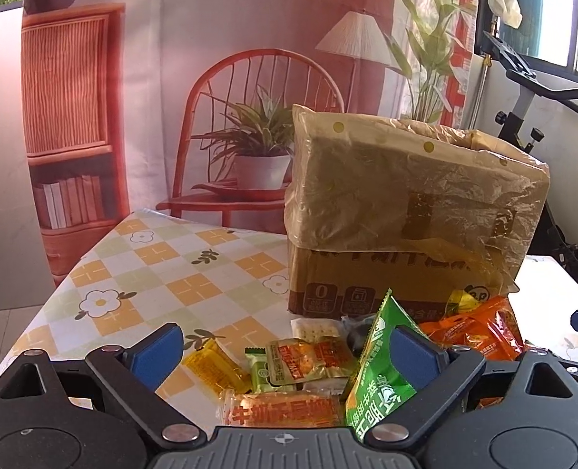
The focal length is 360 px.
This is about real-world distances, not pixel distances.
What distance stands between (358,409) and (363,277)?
182 mm

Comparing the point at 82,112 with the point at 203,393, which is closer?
the point at 203,393

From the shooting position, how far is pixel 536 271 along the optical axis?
582mm

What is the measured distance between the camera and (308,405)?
0.842 ft

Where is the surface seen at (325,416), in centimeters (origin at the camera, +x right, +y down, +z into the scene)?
(2.9, 14.3, 25.3)

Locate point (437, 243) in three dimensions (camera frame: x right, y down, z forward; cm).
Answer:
(16.3, 0.9, 36.6)

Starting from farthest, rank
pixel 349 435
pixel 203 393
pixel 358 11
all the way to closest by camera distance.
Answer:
pixel 358 11 > pixel 203 393 > pixel 349 435

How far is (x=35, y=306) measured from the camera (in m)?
1.011

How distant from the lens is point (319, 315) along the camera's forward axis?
416 mm

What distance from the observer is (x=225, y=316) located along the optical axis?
0.408m

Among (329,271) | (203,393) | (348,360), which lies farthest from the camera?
(329,271)

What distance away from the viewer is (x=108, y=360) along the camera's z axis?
0.086 m

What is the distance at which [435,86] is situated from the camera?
37.62 inches

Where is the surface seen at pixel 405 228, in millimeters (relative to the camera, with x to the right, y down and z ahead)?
(122, -7, 359)

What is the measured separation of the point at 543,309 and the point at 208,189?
0.720m

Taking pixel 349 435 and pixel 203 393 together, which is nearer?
pixel 349 435

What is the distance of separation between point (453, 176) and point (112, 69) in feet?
1.985

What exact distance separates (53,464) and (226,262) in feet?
1.546

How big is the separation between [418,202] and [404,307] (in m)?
0.136

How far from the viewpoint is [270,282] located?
47.9cm

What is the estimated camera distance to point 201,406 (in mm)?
291

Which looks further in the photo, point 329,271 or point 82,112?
point 82,112

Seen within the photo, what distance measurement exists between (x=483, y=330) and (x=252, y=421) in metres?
0.197
